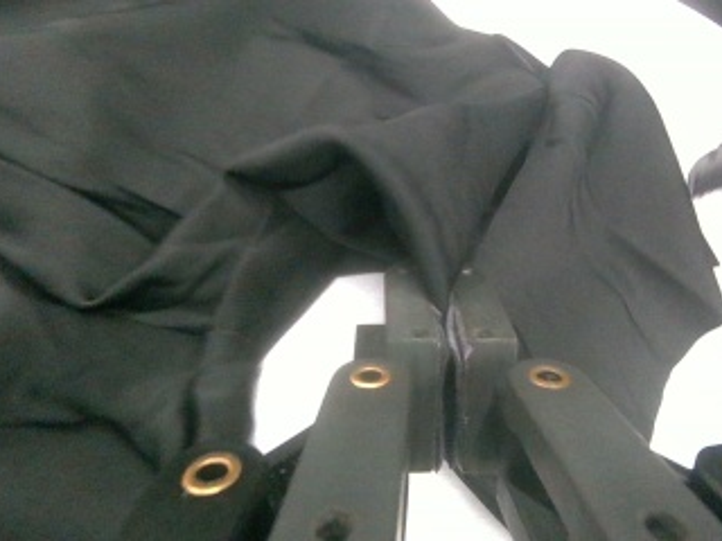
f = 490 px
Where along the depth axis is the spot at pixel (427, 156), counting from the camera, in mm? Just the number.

125

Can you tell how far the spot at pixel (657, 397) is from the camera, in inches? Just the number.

5.6

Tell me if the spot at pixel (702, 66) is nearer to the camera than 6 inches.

no

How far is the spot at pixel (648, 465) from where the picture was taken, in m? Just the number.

0.053

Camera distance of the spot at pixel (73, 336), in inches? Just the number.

3.8

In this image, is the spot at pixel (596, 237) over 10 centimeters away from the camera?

yes

